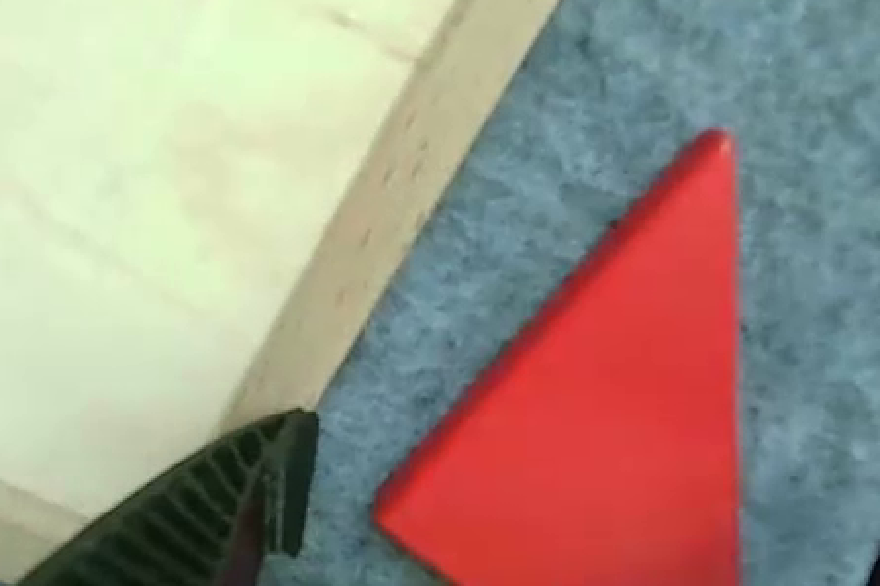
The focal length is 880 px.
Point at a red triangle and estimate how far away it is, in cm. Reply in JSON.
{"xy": [569, 496], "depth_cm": 11.5}
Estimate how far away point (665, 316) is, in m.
0.107
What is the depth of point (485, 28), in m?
0.098
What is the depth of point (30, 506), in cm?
11.9
